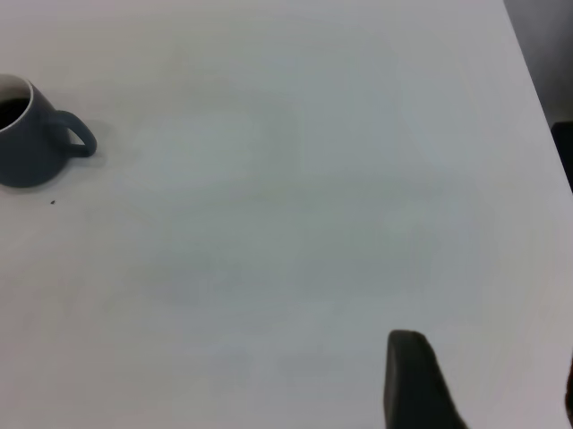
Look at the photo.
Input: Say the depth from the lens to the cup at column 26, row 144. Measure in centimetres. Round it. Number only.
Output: 50
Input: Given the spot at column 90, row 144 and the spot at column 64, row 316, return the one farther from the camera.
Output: spot at column 90, row 144
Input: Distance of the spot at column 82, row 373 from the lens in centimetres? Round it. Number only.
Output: 46
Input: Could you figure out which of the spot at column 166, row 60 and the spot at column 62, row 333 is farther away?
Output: spot at column 166, row 60
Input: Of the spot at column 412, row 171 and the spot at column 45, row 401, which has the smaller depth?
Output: spot at column 45, row 401
